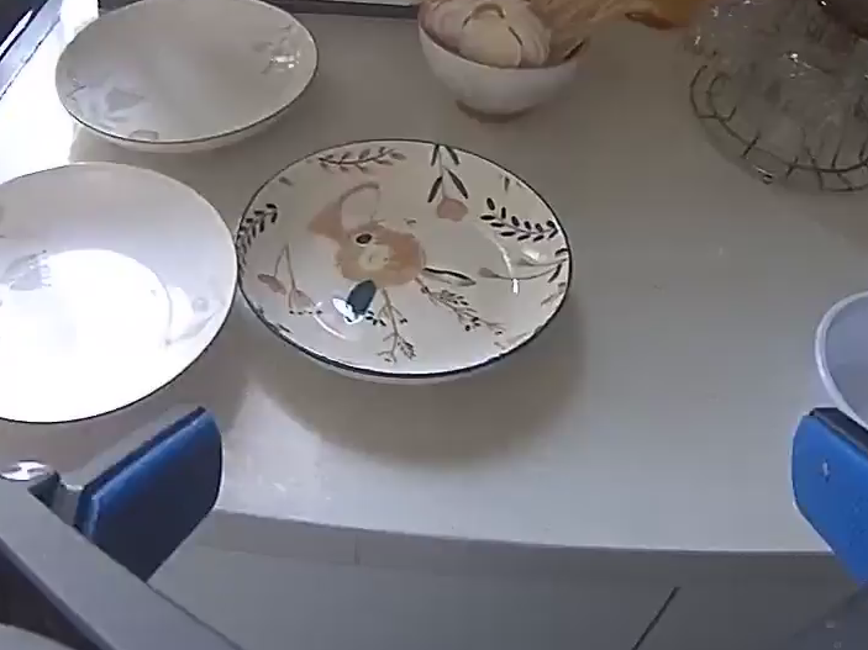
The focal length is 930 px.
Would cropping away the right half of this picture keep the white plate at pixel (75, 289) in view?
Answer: yes
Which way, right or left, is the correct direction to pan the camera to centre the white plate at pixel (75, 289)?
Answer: left
